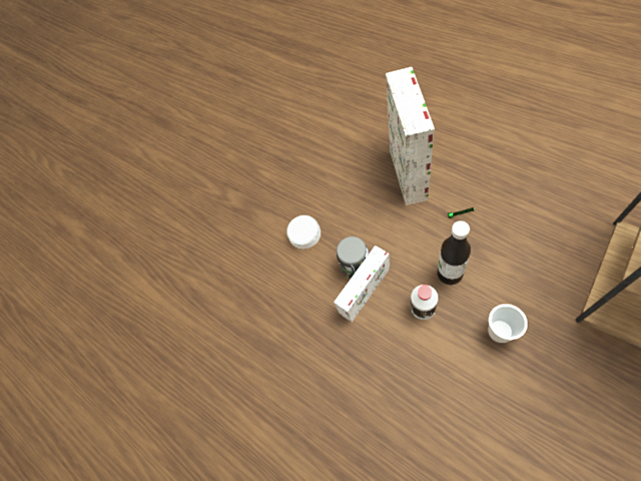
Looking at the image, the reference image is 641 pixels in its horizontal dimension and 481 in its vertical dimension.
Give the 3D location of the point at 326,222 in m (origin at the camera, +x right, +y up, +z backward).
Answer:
(0.015, 0.047, -1.149)

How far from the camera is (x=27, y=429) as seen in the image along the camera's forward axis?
3.426ft

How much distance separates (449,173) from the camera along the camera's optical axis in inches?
45.21

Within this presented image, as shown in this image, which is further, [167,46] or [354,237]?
[167,46]

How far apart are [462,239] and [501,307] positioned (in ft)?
0.597

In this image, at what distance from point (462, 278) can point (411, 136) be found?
0.358 m

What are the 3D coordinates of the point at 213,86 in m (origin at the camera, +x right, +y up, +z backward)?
(-0.361, 0.520, -1.459)

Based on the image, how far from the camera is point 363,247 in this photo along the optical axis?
38.92 inches

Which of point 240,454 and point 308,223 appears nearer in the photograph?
point 240,454

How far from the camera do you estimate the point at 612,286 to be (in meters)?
0.936

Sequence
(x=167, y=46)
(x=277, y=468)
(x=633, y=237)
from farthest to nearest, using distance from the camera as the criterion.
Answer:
(x=167, y=46)
(x=633, y=237)
(x=277, y=468)

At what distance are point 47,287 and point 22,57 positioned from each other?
109.3 cm

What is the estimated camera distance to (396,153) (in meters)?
1.095

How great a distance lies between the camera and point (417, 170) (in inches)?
39.30

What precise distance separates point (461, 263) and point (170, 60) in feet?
4.172

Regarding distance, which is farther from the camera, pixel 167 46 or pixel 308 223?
pixel 167 46

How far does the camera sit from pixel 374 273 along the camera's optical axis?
968 mm

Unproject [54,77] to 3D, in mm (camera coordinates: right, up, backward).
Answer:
(-1010, 618, -1636)

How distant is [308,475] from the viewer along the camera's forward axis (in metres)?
0.893

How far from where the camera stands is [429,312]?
0.941 metres

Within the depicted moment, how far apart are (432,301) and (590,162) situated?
1.899 ft

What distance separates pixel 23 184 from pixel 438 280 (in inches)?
52.81

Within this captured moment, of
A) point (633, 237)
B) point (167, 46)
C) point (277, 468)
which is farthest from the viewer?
point (167, 46)
